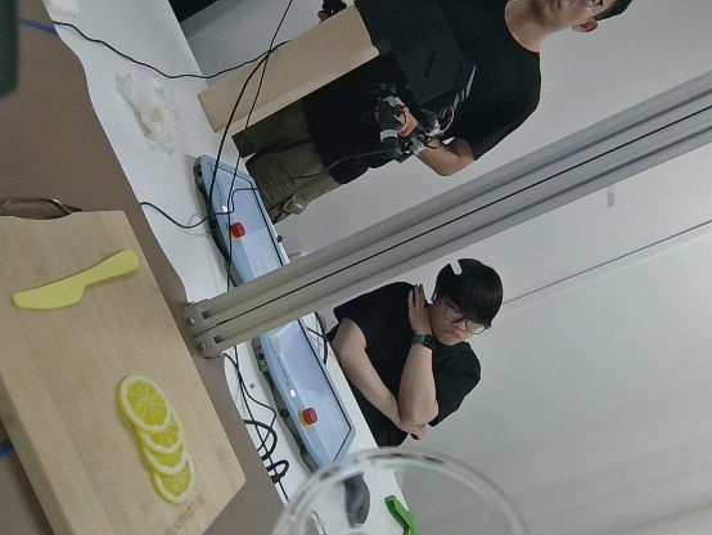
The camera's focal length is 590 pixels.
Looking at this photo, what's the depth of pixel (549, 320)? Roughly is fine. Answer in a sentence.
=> It's roughly 2.5 m from the lens.
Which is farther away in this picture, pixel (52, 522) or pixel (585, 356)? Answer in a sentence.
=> The more distant is pixel (585, 356).
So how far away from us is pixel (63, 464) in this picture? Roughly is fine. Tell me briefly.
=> Roughly 0.4 m from the viewpoint.
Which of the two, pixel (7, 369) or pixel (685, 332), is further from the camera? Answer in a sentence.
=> It would be pixel (685, 332).
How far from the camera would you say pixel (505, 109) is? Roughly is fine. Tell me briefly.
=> About 1.6 m.
